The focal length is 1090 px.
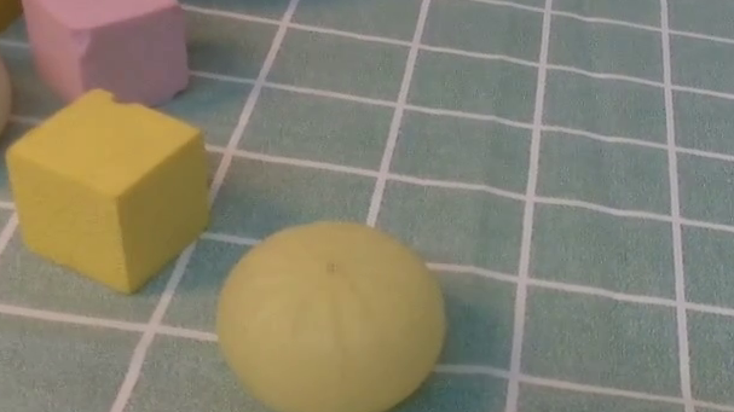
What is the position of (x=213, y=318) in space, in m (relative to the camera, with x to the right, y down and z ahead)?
(-0.041, 0.031, 0.305)

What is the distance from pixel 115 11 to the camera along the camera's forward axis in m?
0.354

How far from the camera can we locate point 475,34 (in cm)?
42.7

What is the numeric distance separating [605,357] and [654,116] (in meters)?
0.125

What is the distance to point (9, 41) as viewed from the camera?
401mm

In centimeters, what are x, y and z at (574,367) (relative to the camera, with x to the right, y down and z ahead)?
(5.6, 4.4, 29.5)

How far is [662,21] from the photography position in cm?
44.3

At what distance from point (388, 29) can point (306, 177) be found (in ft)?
0.312

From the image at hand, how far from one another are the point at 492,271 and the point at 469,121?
76 mm

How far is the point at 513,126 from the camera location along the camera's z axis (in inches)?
14.99

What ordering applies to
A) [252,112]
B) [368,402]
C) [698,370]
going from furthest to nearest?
[252,112] > [698,370] > [368,402]

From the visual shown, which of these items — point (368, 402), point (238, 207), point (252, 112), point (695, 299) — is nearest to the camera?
point (368, 402)

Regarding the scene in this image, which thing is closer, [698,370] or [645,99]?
[698,370]

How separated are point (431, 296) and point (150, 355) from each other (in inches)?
2.95

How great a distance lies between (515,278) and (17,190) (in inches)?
5.39

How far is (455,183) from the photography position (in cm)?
35.5

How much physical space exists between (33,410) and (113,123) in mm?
79

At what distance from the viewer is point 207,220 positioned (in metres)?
0.331

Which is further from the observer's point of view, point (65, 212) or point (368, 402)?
point (65, 212)

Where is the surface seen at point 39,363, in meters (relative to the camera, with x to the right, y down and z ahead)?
(-0.082, 0.040, 0.291)

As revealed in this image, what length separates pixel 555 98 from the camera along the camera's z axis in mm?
396

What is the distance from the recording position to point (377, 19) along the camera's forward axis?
1.410ft
